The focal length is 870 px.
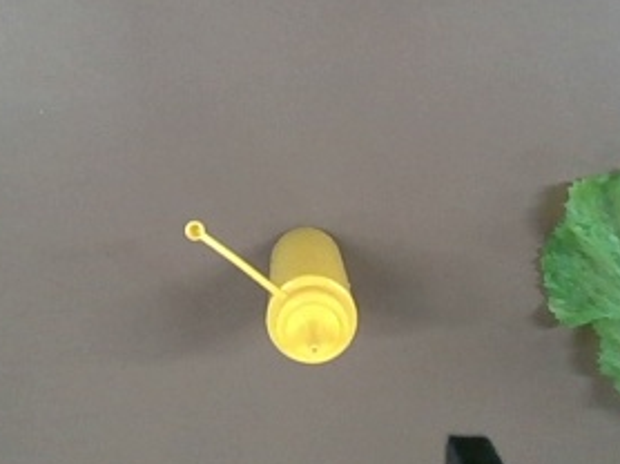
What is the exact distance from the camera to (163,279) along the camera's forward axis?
595 millimetres

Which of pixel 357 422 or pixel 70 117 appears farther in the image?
pixel 357 422

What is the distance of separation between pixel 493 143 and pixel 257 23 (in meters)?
0.178

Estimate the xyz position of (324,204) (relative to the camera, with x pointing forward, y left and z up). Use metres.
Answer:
(0.589, -0.009, 0.020)

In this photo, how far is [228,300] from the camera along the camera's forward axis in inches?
23.59

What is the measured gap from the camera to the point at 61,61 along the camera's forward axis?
1.851 ft

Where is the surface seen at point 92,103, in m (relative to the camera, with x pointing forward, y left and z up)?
(0.571, 0.147, 0.087)

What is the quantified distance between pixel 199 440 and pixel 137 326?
92mm

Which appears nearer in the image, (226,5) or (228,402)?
(226,5)

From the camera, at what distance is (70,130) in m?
0.573

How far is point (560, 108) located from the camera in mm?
582

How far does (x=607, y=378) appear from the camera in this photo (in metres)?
0.619

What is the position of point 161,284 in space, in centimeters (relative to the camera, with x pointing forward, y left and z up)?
(59.6, 10.3, -3.5)

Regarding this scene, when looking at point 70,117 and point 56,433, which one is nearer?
point 70,117

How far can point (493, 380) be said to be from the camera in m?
0.617

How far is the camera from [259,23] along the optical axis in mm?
564

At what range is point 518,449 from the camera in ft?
2.056

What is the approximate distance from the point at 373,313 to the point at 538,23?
22.4cm

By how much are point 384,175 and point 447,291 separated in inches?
3.58

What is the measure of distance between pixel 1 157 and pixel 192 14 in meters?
0.163

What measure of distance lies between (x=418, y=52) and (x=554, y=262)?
0.169 m
